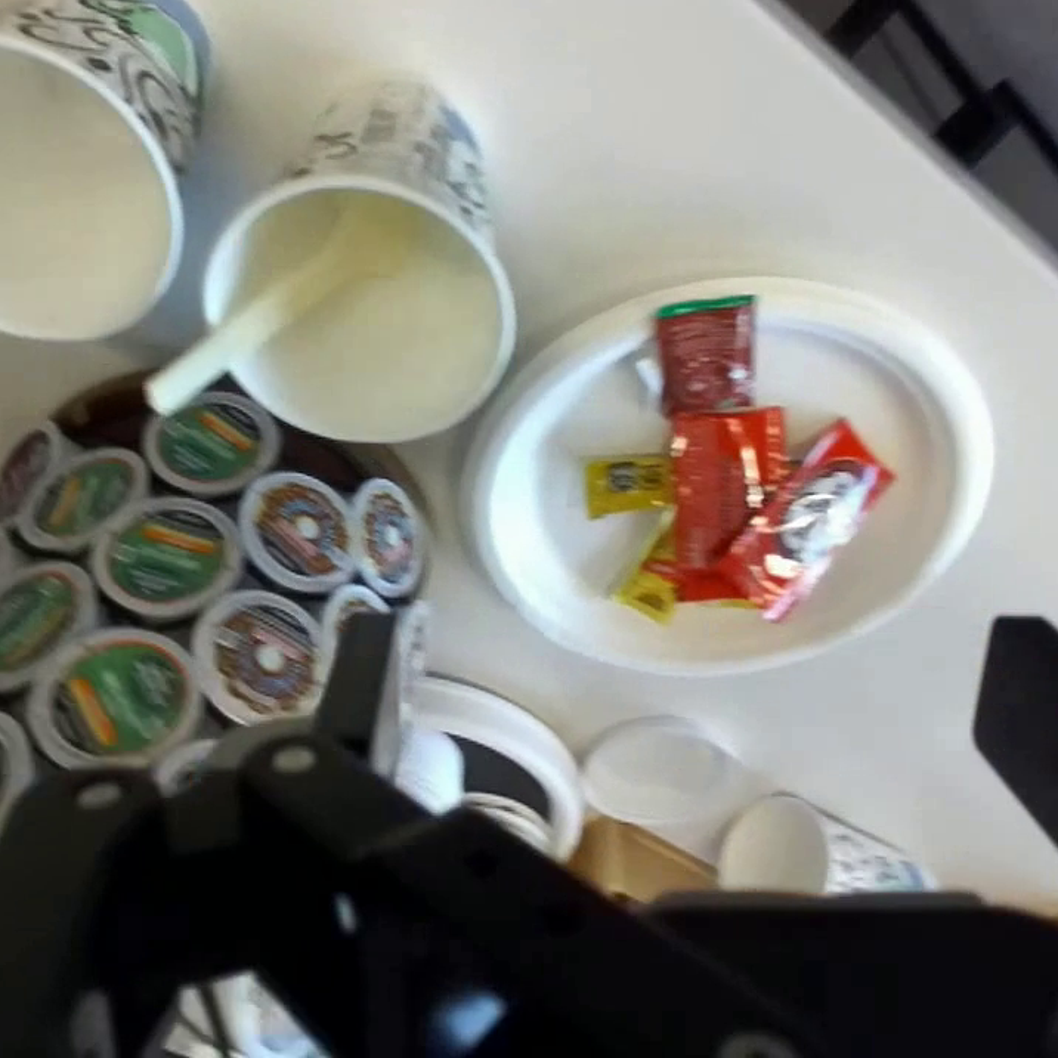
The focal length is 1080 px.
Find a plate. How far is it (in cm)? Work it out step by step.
Position in the image: (850, 361)
Edges: (467, 475), (990, 475)
Size in pixels = 990 − 467 = 523 px
Physical size ≈ 22.1 cm
Distance = focal length × physical size ÷ size in pixels = 1080 × 22.1 ÷ 523 = 45.6 cm
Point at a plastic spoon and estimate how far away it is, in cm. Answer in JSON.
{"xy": [364, 250], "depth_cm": 36.4}
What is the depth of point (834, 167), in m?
0.378
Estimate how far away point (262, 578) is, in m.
0.389
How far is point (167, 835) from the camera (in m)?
0.109
